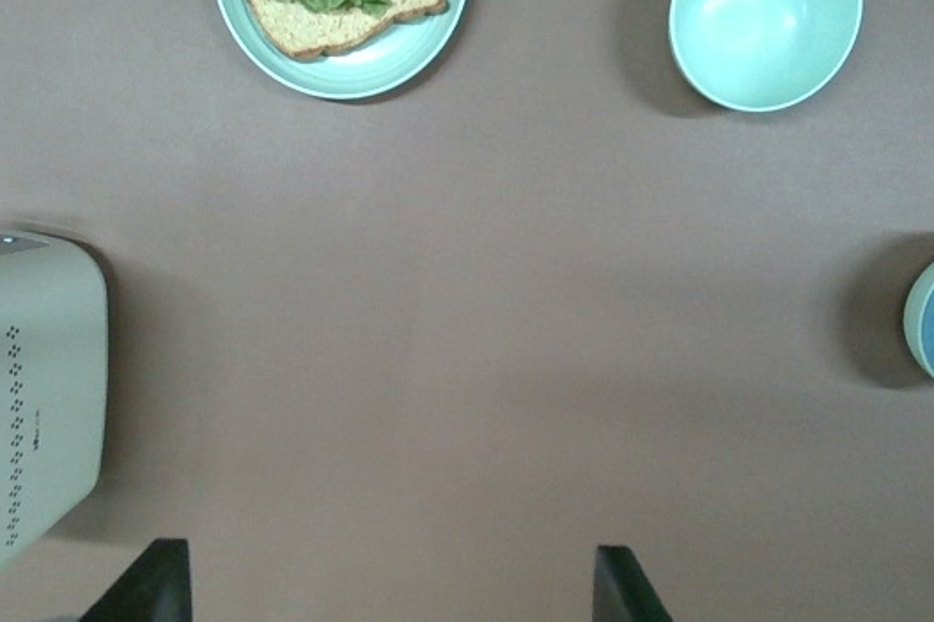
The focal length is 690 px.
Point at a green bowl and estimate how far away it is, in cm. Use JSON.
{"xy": [768, 4], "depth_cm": 52.5}
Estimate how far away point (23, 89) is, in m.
0.573
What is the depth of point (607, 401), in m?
0.607
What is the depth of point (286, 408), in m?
0.622
